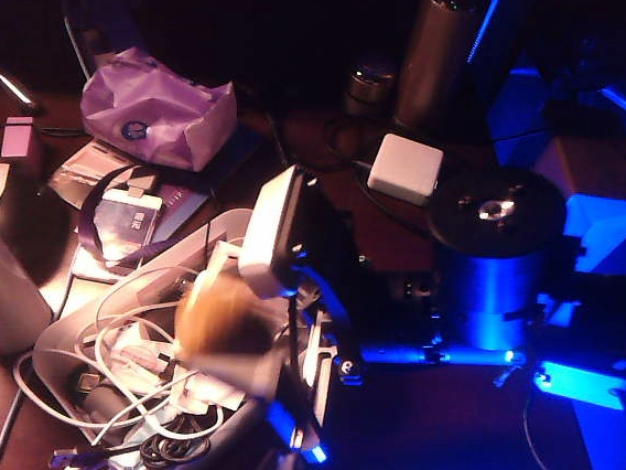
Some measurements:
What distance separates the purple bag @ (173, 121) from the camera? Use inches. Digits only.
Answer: 20.6
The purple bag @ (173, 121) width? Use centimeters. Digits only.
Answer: 9.7
